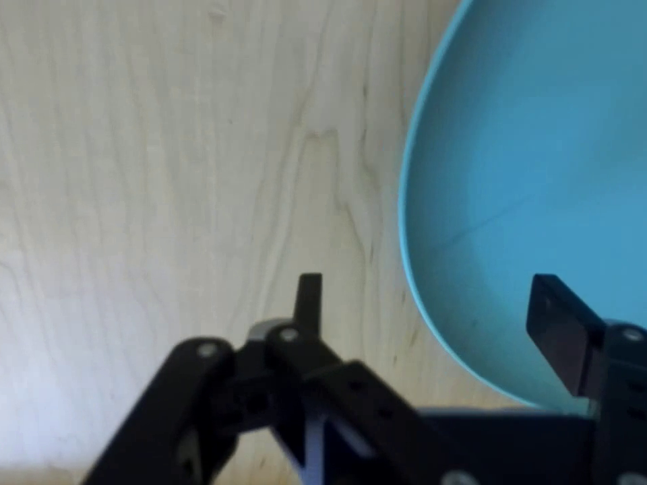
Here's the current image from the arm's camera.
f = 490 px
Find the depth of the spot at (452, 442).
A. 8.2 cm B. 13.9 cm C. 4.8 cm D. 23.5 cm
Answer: A. 8.2 cm
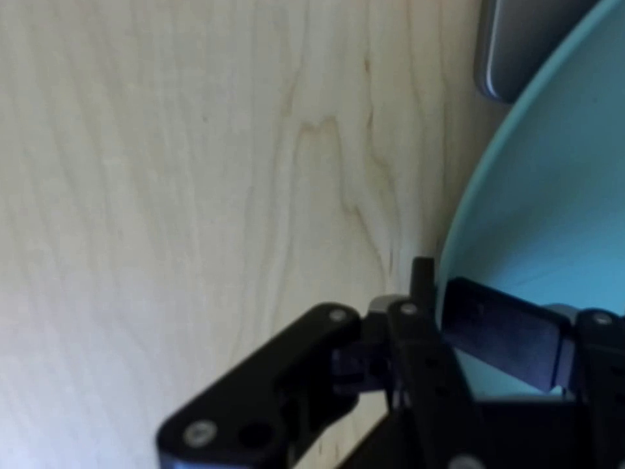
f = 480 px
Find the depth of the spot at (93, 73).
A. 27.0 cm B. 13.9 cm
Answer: B. 13.9 cm
